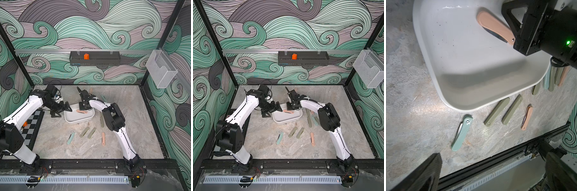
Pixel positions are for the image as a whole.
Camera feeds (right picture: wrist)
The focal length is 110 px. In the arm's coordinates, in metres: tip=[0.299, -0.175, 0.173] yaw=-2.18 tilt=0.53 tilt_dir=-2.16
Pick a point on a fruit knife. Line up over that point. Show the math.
Fruit knife: at (493, 24)
Where the gripper would land: (452, 91)
Offset right in the picture ≈ 0.090 m
Offset up in the picture ≈ 0.113 m
Picture right, in the arm's axes = (cos(yaw), sin(yaw)) = (cos(-2.18), sin(-2.18)) = (-0.572, -0.820)
Picture up, in the arm's axes = (-sin(yaw), cos(yaw)) = (0.820, -0.572)
Move = offset right * picture right + offset up * picture up = 0.090 * (-0.572, -0.820) + 0.113 * (0.820, -0.572) = (0.041, -0.138) m
New position = tip + move = (0.299, -0.175) + (0.041, -0.138) = (0.340, -0.313) m
Length of the move = sqrt(0.041^2 + (-0.138)^2) = 0.144 m
Already lined up (within 0.02 m)? 0.144 >= 0.02, so no
